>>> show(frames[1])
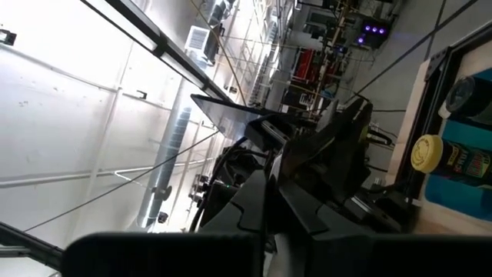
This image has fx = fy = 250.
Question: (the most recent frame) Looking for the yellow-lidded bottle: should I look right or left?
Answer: Right

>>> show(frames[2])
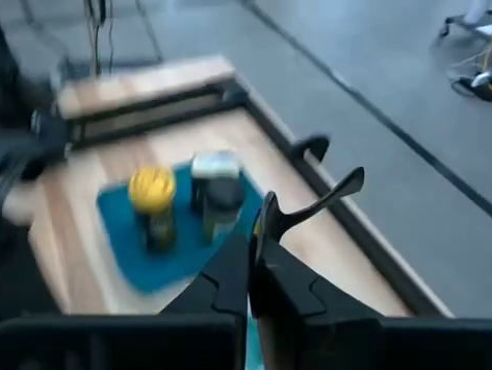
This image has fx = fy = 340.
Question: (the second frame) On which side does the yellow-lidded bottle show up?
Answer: Left

